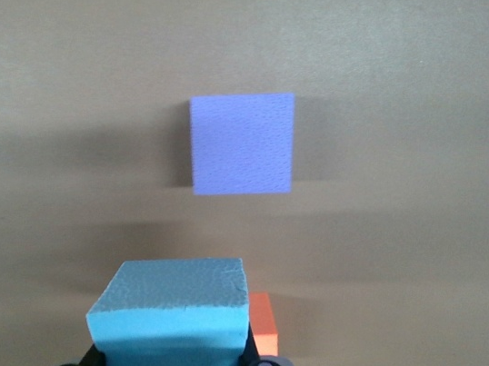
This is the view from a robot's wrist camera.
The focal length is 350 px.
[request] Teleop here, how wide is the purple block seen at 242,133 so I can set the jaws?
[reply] Approx. 59 mm
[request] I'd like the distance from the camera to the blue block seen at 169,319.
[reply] Approx. 125 mm
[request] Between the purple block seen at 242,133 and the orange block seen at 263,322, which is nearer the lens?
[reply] The purple block
